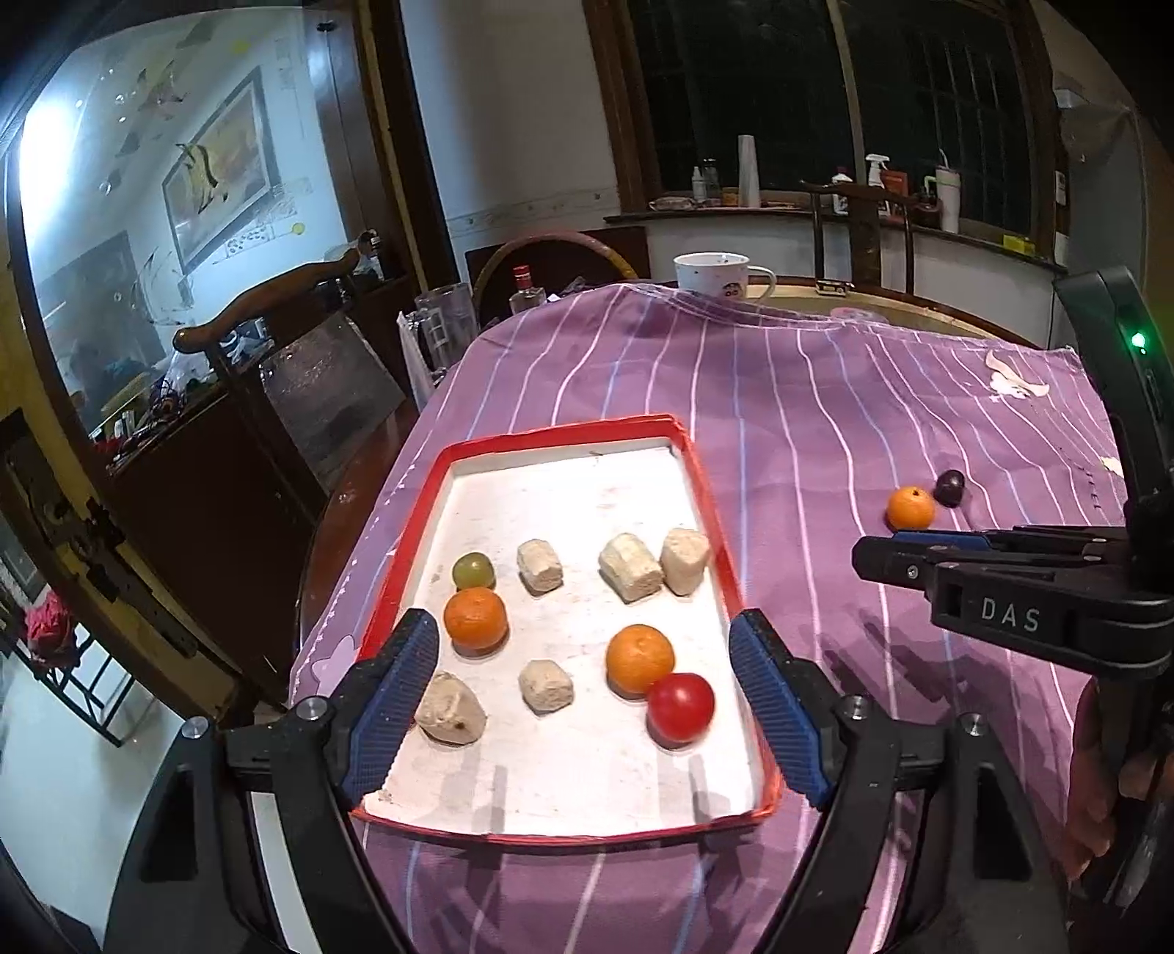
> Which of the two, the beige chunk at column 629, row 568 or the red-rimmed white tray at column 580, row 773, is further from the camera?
beige chunk
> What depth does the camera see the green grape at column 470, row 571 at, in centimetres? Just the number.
26.9
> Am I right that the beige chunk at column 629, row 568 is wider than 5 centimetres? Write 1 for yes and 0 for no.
0
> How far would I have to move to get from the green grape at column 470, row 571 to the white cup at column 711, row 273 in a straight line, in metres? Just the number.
0.459
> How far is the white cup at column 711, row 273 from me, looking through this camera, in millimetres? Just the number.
502
